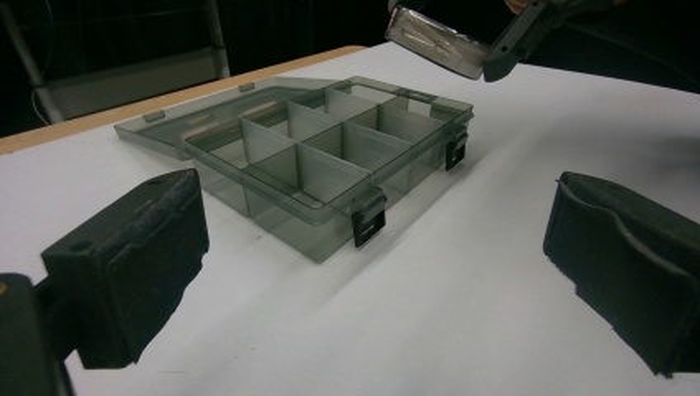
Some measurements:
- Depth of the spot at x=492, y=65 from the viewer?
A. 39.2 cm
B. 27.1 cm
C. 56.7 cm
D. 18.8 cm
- D
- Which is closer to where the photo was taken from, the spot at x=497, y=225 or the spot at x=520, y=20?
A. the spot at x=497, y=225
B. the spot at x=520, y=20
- B
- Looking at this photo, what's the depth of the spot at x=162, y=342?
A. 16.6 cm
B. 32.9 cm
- A
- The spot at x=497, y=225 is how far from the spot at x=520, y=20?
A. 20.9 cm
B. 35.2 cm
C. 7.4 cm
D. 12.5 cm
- D
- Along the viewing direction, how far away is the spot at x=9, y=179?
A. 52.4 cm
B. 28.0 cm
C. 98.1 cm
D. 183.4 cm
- B
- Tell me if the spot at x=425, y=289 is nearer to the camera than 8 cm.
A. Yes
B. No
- B
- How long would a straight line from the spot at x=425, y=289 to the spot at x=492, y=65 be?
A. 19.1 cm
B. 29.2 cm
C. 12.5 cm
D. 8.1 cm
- C
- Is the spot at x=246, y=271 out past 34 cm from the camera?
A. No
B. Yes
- A
